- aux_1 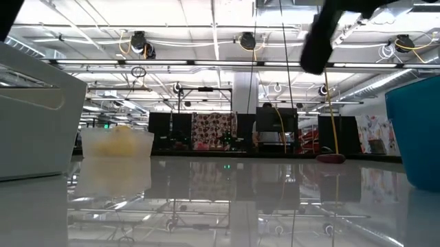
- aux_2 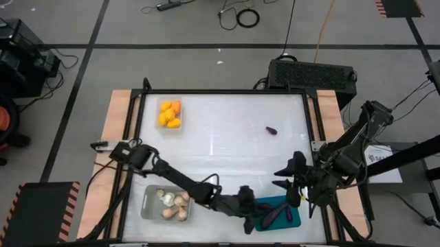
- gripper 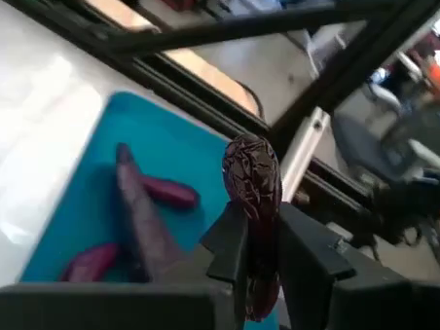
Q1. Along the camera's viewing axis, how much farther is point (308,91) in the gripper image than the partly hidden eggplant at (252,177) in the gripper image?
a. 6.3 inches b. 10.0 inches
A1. b

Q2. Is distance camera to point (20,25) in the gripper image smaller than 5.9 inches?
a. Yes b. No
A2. b

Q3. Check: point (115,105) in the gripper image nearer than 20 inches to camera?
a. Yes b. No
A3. a

